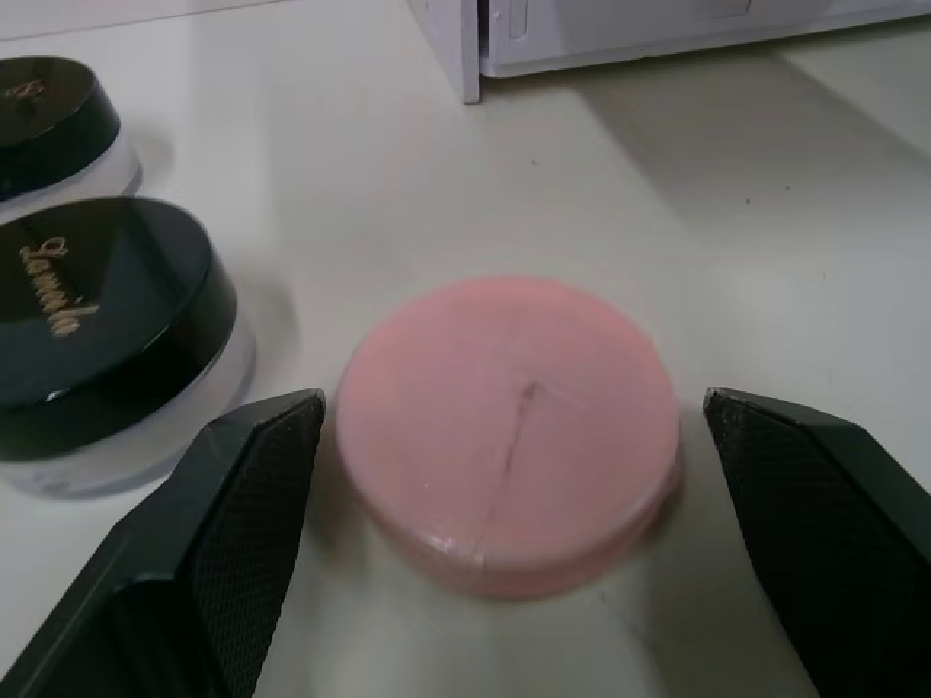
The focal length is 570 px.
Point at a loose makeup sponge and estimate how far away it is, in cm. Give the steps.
Pixel: (509, 429)
Edge pixels: (391, 317), (631, 537)
Apparent span = √((631 − 391)² + (537 − 317)²) = 326 px
True span ≈ 5.4 cm
Depth = focal length × true span / apparent span = 570 × 5.4 / 326 = 9.4 cm
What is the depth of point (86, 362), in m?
0.082
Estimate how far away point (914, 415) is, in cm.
10.0
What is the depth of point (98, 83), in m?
0.142
